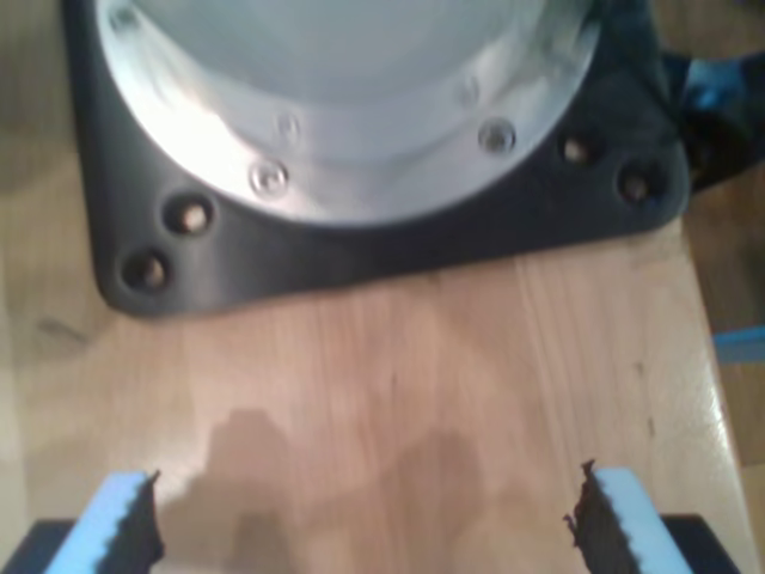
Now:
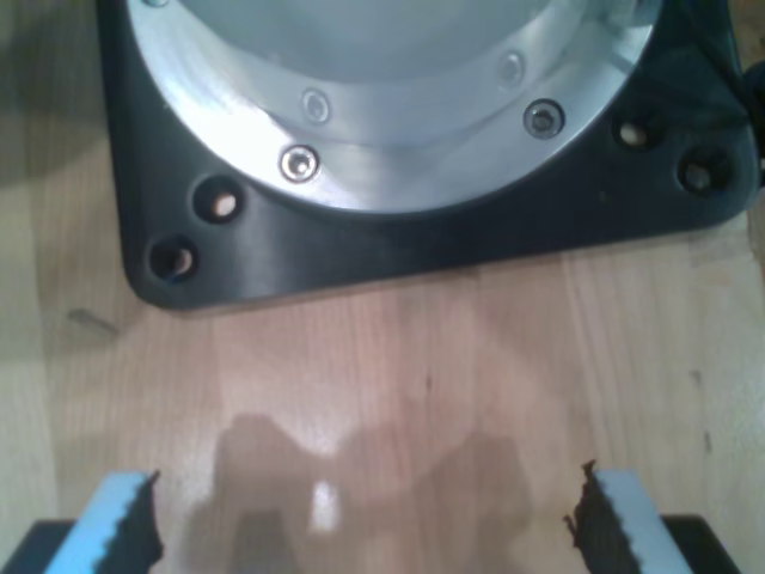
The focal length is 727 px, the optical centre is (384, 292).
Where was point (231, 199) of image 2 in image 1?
[201, 213]
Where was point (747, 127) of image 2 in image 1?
[678, 142]
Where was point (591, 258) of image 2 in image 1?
[540, 262]
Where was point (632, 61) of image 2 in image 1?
[574, 85]
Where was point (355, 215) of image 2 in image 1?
[323, 227]
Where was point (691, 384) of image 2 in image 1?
[634, 375]
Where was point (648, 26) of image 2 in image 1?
[587, 54]
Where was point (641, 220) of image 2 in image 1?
[585, 225]
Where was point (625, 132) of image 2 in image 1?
[569, 148]
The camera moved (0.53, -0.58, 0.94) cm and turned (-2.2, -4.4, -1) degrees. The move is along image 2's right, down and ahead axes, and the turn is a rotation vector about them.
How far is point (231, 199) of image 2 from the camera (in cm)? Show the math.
Match in image 1: (201, 213)
Lens distortion: small
With the camera's turn undone = (201, 213) rotated by (2.2, 4.4, 1) degrees = (260, 183)
Shift in x = 260 - 231 = 29 px
Pixels from centre = 260 - 384 = -124 px
Depth = (focal length * move right - pixels from centre * move ahead) / shift = (727 * 0.53 - (-124) * 0.94) / 29 = (385.31 - (-116.56)) / 29 = 501.87 / 29 = 17.3 cm
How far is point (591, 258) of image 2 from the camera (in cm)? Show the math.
Match in image 1: (540, 262)
Lens distortion: small
With the camera's turn undone = (540, 262) rotated by (2.2, 4.4, 1) degrees = (601, 236)
Shift in y = 236 - 258 = -22 px
Pixels from centre = 236 - 292 = -56 px
Depth = (focal length * move down - pixels from centre * move ahead) / shift = (727 * (-0.58) - (-56) * 0.94) / (-22) = (-421.66 - (-52.64)) / (-22) = -369.02 / (-22) = 16.8 cm
